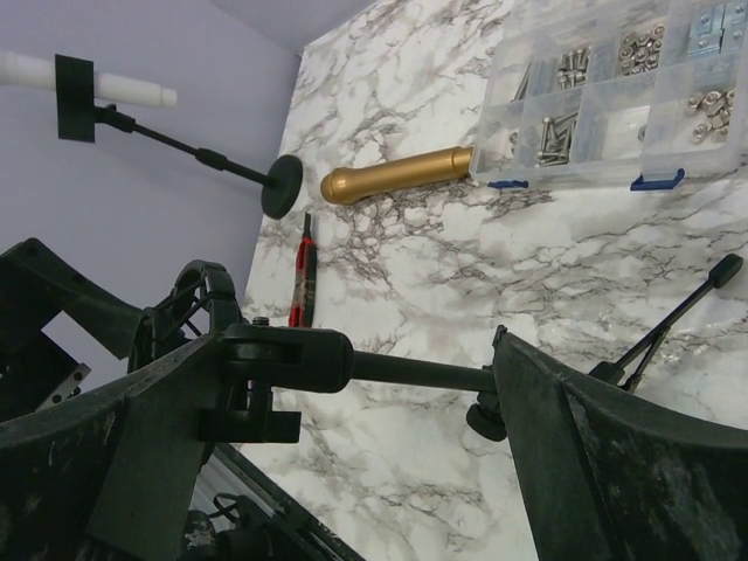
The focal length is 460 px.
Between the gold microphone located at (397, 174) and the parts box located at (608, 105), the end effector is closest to the parts box.
